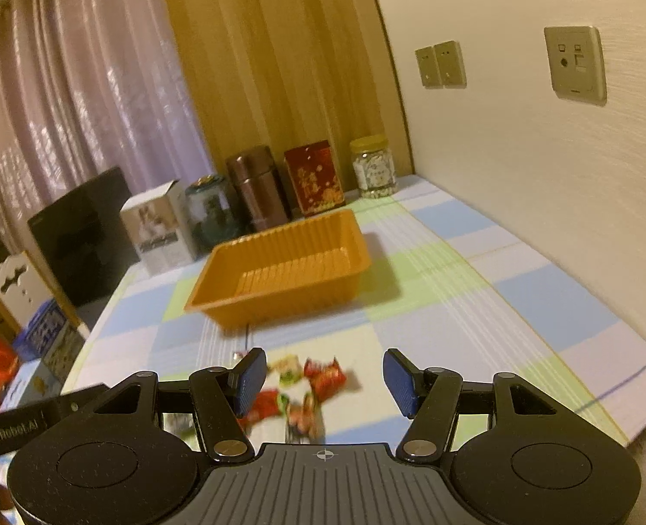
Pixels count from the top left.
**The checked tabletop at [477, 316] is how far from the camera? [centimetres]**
36.2 cm

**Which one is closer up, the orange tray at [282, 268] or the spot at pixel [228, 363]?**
the spot at pixel [228, 363]

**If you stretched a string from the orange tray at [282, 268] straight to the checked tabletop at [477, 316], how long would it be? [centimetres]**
35.1 cm

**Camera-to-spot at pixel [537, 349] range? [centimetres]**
28.7 cm

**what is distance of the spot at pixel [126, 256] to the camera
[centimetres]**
89.3 cm

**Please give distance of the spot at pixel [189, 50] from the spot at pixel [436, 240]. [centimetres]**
70.1 cm

